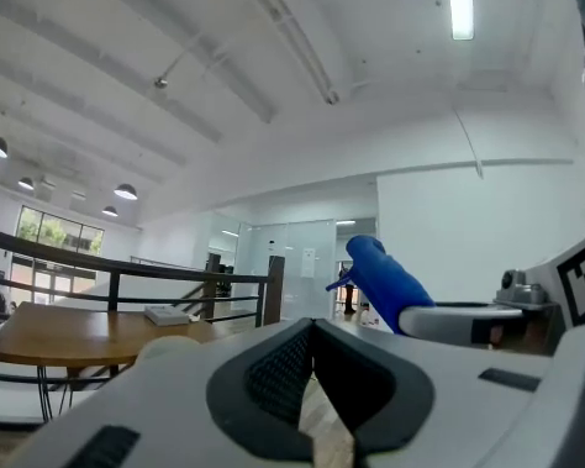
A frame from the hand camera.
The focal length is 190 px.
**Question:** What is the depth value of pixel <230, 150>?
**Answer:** 3.31m.

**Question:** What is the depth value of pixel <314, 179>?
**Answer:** 2.10m.

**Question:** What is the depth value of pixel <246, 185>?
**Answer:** 2.76m.

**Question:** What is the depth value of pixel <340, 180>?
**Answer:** 1.99m.

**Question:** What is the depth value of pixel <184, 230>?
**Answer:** 3.80m.

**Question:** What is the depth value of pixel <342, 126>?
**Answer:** 2.07m.

